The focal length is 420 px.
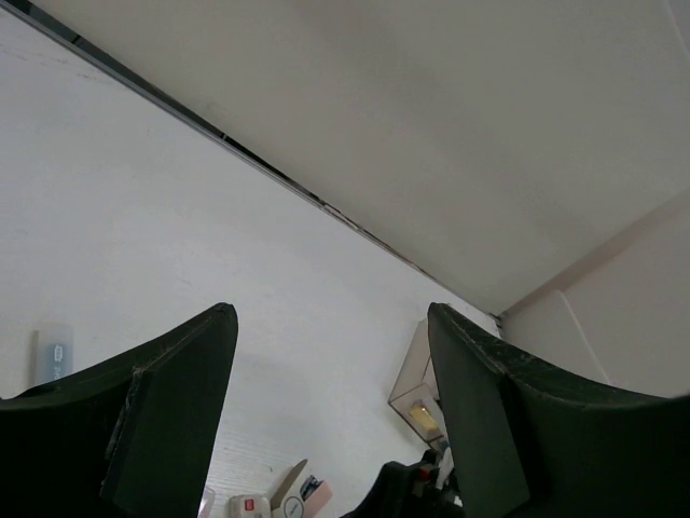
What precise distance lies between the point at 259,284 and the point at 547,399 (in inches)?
19.05

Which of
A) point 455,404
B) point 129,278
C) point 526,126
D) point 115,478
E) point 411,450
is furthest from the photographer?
point 526,126

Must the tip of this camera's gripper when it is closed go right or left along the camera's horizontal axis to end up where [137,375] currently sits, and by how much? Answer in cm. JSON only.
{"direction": "left", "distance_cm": 3.6}

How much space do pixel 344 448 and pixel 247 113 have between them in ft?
1.617

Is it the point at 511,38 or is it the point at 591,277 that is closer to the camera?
the point at 511,38

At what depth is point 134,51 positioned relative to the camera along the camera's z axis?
0.570 metres

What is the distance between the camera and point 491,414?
0.084 metres

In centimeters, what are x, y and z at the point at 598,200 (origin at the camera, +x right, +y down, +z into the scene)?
(48.4, -12.5, 80.7)

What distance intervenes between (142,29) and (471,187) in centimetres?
56.6

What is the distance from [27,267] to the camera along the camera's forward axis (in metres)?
0.350

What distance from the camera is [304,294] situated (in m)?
0.574

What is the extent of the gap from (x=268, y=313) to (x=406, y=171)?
37.3 centimetres

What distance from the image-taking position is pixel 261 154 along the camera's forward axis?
69.5 centimetres

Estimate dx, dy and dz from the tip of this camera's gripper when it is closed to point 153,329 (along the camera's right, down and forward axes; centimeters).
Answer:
(-17.7, 4.5, 24.6)

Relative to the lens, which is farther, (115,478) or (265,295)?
(265,295)

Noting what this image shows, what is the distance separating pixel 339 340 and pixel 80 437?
1.684 ft

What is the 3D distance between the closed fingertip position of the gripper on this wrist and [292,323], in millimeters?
387

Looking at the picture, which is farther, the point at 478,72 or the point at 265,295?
the point at 478,72

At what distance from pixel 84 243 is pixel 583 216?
84.5 cm

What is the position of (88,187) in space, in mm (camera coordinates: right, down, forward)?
(-270, -81, 436)

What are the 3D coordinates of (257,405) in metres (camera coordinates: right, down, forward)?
(-0.092, 0.142, 0.426)

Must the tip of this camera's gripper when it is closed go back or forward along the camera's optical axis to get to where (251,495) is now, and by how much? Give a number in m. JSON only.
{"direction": "forward", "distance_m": 0.206}

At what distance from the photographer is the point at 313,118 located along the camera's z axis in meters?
0.655

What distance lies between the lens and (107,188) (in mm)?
451

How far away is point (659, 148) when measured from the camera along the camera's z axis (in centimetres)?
73.6

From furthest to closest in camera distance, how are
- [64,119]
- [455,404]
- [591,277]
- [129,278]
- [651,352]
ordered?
1. [591,277]
2. [651,352]
3. [64,119]
4. [129,278]
5. [455,404]

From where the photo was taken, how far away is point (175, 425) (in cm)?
9.6
